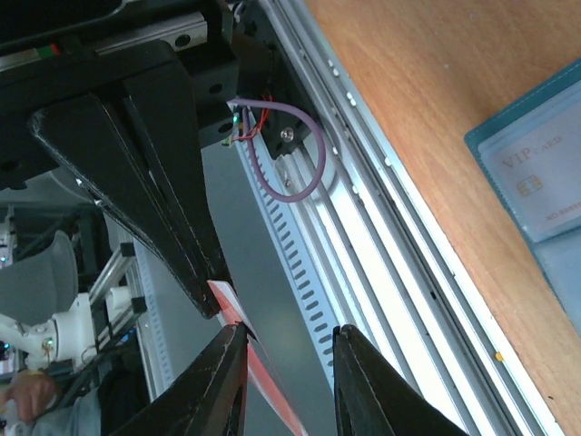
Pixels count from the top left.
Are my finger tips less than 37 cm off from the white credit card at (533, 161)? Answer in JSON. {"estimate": true}
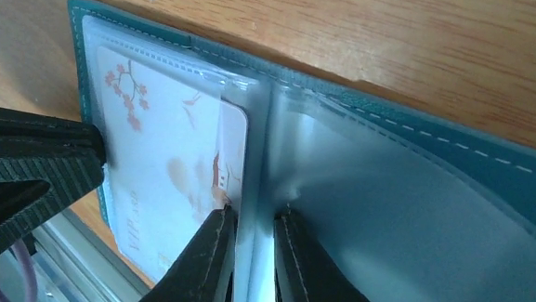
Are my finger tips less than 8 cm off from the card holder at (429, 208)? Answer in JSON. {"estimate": true}
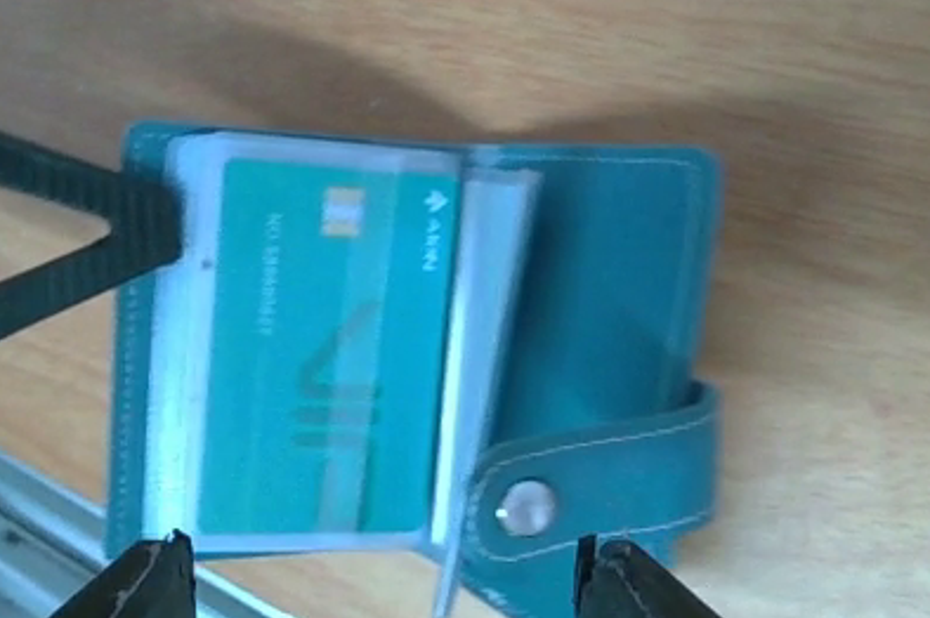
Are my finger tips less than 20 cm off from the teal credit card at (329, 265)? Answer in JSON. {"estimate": true}
